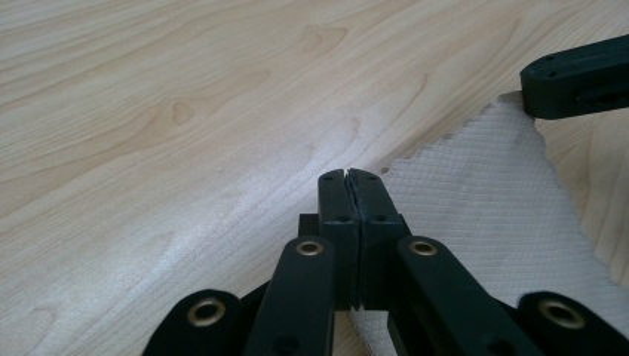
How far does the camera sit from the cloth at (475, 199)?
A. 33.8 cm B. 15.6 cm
B
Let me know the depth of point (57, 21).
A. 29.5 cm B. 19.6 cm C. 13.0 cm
B
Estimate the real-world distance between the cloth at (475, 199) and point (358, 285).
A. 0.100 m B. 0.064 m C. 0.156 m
A
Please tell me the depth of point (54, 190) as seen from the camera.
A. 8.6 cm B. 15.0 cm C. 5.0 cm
B
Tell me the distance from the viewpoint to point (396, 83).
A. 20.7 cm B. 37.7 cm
A
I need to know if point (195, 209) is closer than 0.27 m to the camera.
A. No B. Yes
B
